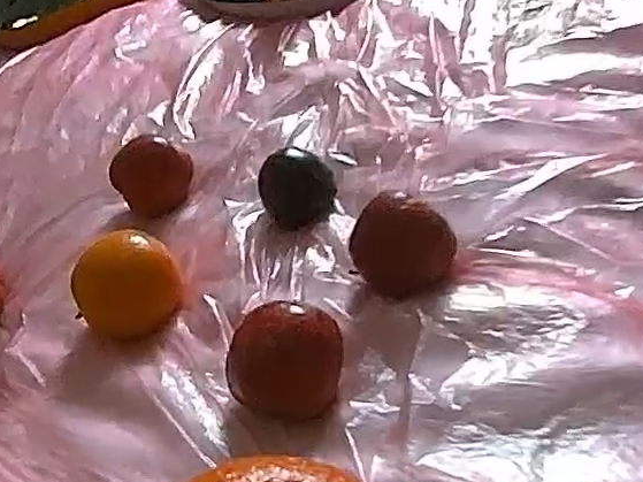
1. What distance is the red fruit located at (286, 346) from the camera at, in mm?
~192 millimeters
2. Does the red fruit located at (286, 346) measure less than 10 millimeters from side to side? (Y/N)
N
